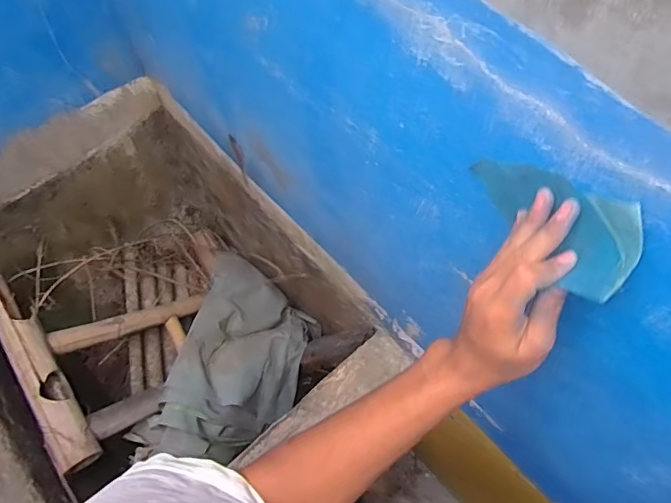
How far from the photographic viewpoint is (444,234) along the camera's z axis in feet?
1.655

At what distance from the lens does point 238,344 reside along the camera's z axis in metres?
1.201

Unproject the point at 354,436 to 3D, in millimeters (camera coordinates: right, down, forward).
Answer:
(16, 152, 409)

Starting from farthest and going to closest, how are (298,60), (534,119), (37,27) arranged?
(37,27)
(298,60)
(534,119)

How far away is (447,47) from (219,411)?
918mm

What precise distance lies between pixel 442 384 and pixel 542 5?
0.280 m

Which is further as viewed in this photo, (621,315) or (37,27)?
(37,27)

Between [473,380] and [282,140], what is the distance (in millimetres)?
453

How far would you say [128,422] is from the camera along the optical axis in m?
1.072

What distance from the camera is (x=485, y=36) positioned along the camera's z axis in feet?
1.003

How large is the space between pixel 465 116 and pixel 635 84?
5.14 inches

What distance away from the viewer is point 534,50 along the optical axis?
0.929 feet

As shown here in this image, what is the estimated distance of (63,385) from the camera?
1000mm

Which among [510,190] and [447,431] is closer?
[510,190]

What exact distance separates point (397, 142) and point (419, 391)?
0.224 m

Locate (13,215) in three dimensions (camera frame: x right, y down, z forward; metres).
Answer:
(-0.691, -0.077, 1.076)

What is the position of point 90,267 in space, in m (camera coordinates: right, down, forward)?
(-0.616, 0.040, 1.260)

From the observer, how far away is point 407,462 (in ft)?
4.977

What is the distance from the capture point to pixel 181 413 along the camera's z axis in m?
1.043

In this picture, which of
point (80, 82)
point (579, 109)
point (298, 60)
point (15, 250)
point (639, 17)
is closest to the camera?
point (639, 17)

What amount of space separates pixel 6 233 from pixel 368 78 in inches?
39.11

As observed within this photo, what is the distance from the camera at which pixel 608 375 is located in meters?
0.430
